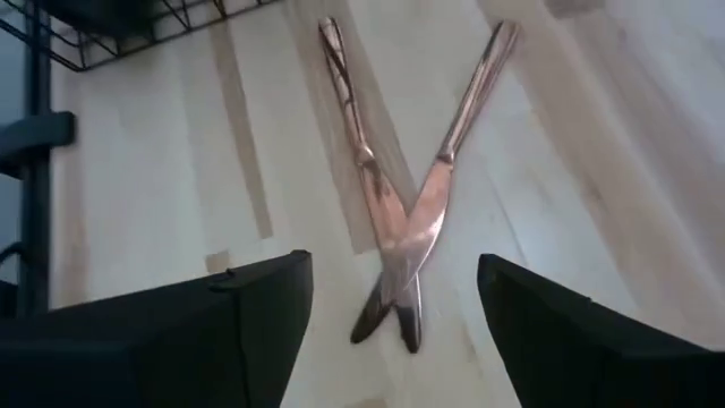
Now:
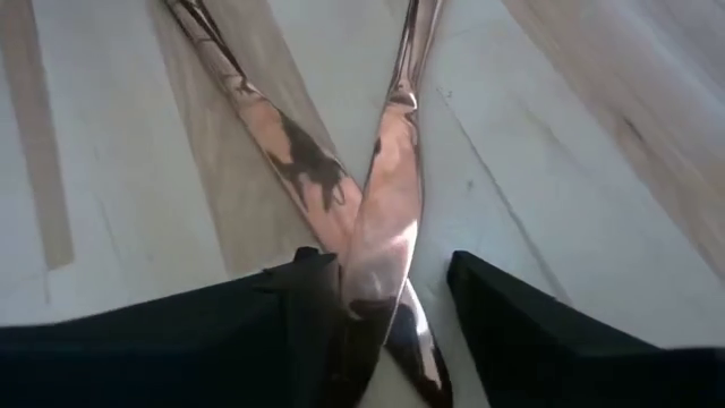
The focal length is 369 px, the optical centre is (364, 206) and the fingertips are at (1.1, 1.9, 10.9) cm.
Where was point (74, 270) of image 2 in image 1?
[275, 241]
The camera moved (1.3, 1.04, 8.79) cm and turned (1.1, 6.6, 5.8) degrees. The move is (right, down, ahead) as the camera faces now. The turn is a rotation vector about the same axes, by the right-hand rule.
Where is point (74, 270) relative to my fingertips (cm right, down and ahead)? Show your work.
Same point in image 1: (275, 241)
Lens distortion: small
Corrected for the turn = (275, 241) rotated by (-1.1, -6.6, -5.8) degrees = (233, 261)
Shift in x = 233 - 74 = 159 px
Pixels from centre = 233 - 364 = -131 px
Depth = (focal length * move right - pixels from centre * move ahead) / shift = (369 * 1.3 - (-131) * 8.79) / 159 = (479.7 - (-1151.49)) / 159 = 1631.19 / 159 = 10.3 cm
Right of the camera = (x - centre x) * depth / focal length = (74 - 364) * 10.3 / 369 = -8.1 cm
Down from the camera = (y - centre y) * depth / focal length = (270 - 206) * 10.3 / 369 = 1.8 cm
From the fingertips = (right, down, depth) - fingertips = (-8.1, 1.8, 10.3) - (1.1, 1.9, 10.9) = (-9.2, -0.1, -0.6) cm
Between the fingers? no
